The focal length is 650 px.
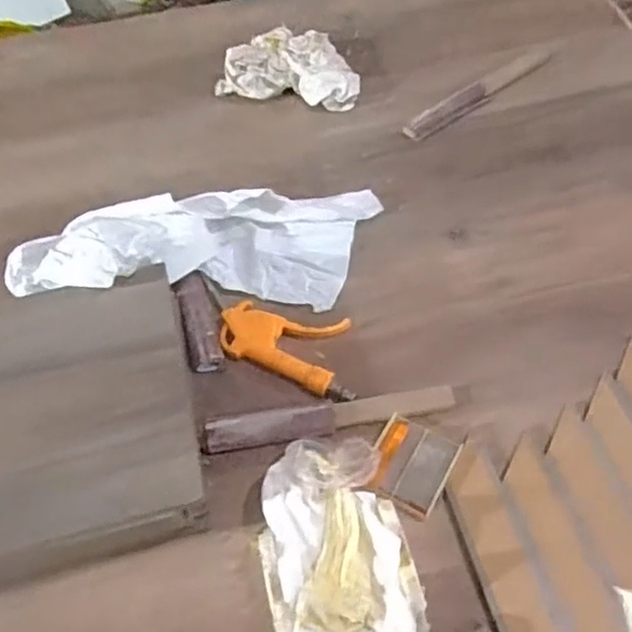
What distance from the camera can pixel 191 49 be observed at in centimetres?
86.6

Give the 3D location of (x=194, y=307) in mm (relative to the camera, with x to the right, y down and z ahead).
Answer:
(-124, -8, 660)

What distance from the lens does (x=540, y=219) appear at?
0.716 meters

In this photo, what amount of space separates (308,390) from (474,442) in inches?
6.07

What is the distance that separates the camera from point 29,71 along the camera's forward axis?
36.06 inches

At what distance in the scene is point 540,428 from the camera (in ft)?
1.881

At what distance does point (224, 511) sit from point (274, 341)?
166 millimetres

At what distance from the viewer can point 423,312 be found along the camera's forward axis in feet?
2.180

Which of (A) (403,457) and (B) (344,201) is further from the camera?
(B) (344,201)

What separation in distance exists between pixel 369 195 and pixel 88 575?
18.12 inches

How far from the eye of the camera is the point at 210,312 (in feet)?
2.156

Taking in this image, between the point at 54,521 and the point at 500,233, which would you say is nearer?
the point at 54,521

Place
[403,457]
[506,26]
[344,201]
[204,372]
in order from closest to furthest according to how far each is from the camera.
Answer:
1. [403,457]
2. [204,372]
3. [344,201]
4. [506,26]

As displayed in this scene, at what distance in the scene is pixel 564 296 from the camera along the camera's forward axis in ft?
2.193

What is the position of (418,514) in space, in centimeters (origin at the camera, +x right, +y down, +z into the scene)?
(8.4, 16.3, 53.0)

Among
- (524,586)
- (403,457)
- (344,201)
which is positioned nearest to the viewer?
(524,586)

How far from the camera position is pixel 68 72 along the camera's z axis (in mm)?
911

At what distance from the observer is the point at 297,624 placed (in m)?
0.457

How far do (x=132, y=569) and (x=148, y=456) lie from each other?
9.7cm

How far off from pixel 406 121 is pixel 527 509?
475mm

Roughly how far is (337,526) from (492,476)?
137 millimetres

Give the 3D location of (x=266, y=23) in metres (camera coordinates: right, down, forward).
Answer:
(-0.066, -0.392, 0.865)

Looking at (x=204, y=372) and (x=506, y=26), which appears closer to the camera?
(x=204, y=372)
